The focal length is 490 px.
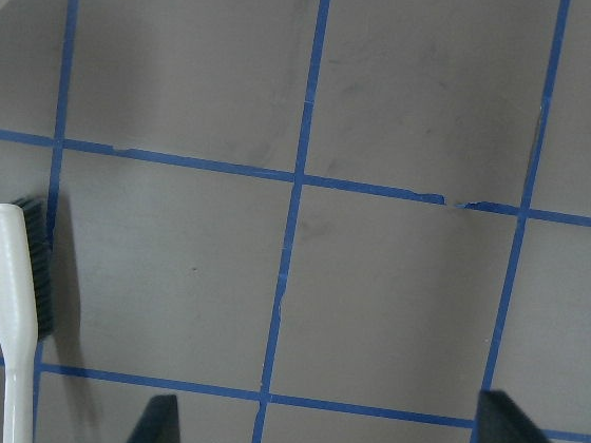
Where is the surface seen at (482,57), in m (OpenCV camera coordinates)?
(0.186, -0.163, 0.486)

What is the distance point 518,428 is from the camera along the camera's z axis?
4.76 inches

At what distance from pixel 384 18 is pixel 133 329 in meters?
0.408

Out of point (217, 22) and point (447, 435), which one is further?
point (447, 435)

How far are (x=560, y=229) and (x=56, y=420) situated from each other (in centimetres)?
57.5

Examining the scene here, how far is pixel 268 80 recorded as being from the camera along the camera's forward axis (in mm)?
485

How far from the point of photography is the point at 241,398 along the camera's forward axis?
1.722ft

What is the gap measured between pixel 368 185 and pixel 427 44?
0.150 meters

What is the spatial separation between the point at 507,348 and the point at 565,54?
309 mm

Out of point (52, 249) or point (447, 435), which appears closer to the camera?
point (52, 249)

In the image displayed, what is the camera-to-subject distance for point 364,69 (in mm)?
485

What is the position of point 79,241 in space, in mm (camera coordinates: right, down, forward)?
(-222, 20, 502)

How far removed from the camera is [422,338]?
0.520 metres

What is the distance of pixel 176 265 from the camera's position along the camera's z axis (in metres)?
0.506

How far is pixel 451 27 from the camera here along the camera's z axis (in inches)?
18.97

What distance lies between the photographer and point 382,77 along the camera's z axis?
487 mm

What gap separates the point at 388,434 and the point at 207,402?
0.201 meters

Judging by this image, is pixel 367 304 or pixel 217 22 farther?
pixel 367 304

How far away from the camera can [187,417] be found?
20.73 inches

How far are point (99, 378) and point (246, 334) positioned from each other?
164mm

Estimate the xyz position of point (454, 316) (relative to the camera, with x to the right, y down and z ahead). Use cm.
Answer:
(16.9, 10.1, 51.8)
